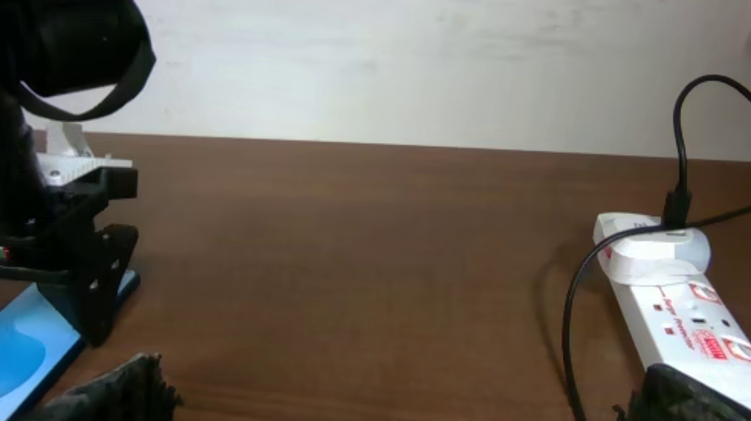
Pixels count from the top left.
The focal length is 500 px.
Question: Align with the white adapter at pixel 686,331: left or right?
Answer: Hmm, right.

Question: From the tips of the fingers, how far forward along the approach axis is the white adapter at pixel 686,331?
Answer: About 0.176m, forward only.

